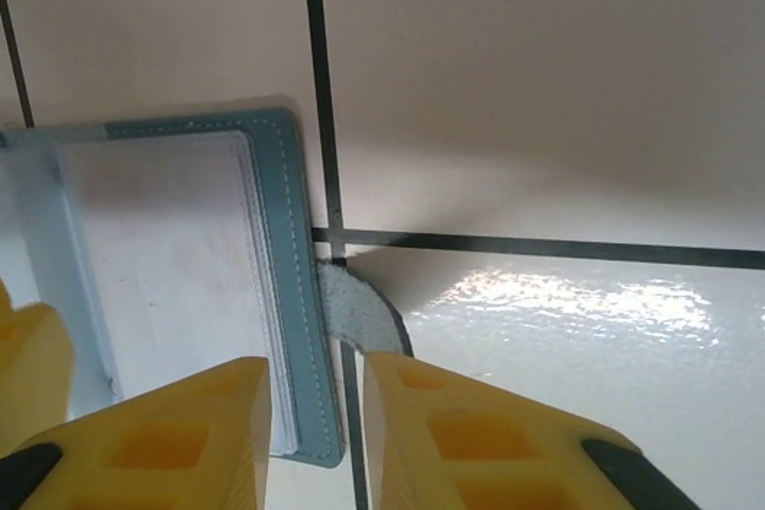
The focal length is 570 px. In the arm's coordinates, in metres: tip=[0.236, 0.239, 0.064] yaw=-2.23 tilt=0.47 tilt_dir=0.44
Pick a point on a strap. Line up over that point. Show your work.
Strap: pixel (360, 320)
Going straight down, the gripper lands at: (404, 262)
Error right in the image: about -0.011 m
Error up in the image: about -0.017 m
Image right, in the arm's axes = (cos(yaw), sin(yaw)) = (cos(-2.23), sin(-2.23)) = (-0.612, -0.790)
Image up, in the arm's axes = (-sin(yaw), cos(yaw)) = (0.790, -0.612)
Move = error right * image right + error up * image up = -0.011 * (-0.612, -0.790) + (-0.017) * (0.790, -0.612) = (-0.007, 0.019) m
Goal = tip + move = (0.236, 0.239) + (-0.007, 0.019) = (0.229, 0.258) m
Length of the move = sqrt((-0.007)^2 + 0.019^2) = 0.02025 m
Lined up already (within 0.02 m)? 0.02025 >= 0.02, so no
